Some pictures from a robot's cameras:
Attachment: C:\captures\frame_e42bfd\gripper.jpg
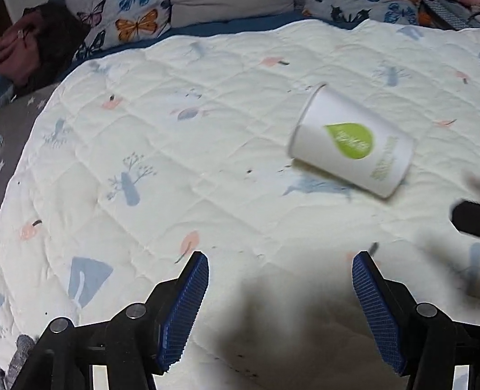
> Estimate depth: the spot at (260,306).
~17.7 centimeters.
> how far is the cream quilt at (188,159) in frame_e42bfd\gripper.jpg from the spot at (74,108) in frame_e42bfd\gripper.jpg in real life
~21.7 centimeters.
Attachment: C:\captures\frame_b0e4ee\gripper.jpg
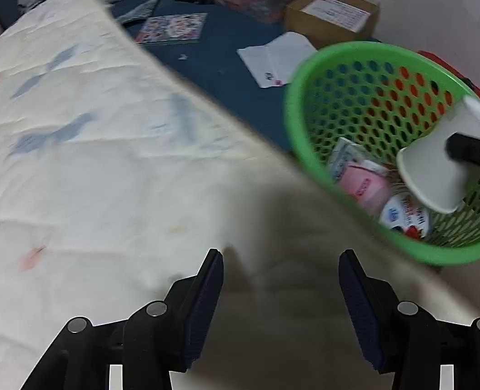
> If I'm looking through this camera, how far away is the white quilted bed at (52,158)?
~16.9 centimeters.
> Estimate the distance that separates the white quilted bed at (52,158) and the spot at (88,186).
~4.7 centimeters.
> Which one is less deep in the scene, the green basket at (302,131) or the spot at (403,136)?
The green basket at (302,131).
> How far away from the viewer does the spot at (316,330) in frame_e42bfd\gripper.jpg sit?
~16.2 centimeters.
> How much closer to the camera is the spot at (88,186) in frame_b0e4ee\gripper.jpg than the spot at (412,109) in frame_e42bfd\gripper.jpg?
10.0 centimeters.
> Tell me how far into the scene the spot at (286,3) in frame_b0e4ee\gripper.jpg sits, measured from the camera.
~68.4 centimeters.
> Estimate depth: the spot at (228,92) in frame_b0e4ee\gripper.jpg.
~61.6 centimeters.
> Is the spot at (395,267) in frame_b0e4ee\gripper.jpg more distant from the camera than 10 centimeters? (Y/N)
Y.
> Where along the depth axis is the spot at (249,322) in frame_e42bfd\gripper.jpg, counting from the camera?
~17.2 centimeters.
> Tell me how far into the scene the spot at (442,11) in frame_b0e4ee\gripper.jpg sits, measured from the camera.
~50.6 centimeters.
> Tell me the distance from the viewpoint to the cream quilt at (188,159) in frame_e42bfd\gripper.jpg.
~25.2 centimeters.
